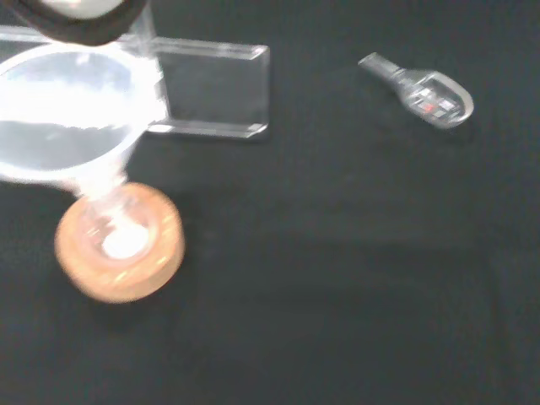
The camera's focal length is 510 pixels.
**Compute the depth of pixel (478, 137) in camera coordinates.
A: 917 millimeters
B: 316 millimeters
C: 451 millimeters
D: 643 millimeters**
C

**Find out if pixel (70, 202) is farther than 700 millimeters from the camera
A: No
B: Yes**
A

**Let me know the depth of pixel (377, 232).
A: 396 millimeters
B: 795 millimeters
C: 198 millimeters
D: 1594 millimeters**
A

**Looking at this photo, what's the depth of pixel (391, 327)?
A: 92 millimeters
B: 360 millimeters
C: 47 millimeters
D: 182 millimeters**
B

**Could you check which is nearer to the camera, pixel (181, 179) or pixel (419, 351)?
A: pixel (181, 179)
B: pixel (419, 351)**
B

